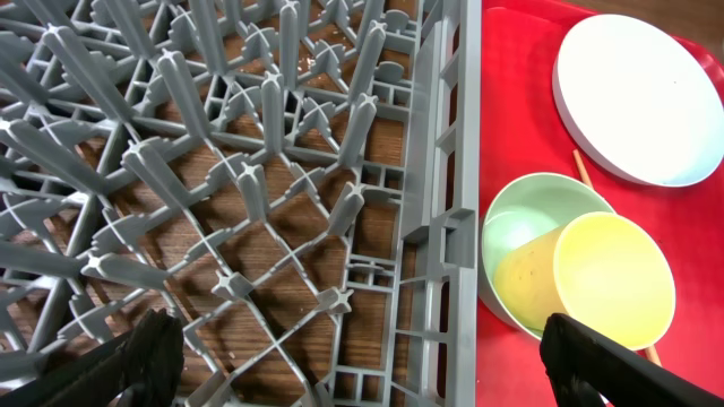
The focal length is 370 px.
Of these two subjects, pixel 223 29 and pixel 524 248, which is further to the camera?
pixel 223 29

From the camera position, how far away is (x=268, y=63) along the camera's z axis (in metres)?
0.28

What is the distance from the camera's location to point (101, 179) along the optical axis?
8.92 inches

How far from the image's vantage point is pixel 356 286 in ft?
0.81

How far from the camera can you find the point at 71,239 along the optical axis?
0.22m

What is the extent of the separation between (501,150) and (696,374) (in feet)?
0.78

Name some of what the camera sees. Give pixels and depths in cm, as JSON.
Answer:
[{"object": "rack", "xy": [446, 170], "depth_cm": 23.3}]

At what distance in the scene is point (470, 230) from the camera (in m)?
0.19

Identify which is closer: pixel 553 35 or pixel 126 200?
pixel 126 200

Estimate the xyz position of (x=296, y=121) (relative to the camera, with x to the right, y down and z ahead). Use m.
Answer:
(-0.048, -0.061, 0.270)

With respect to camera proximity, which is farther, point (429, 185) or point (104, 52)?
point (104, 52)

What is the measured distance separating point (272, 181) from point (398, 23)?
174 millimetres

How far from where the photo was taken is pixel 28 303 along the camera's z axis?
0.724ft

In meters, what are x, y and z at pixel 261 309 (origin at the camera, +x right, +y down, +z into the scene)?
(-0.068, 0.070, 0.247)

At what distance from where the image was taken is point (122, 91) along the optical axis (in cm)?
26.2

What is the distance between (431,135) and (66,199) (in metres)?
0.24

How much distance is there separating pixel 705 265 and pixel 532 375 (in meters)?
0.21

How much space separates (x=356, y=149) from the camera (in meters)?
0.24
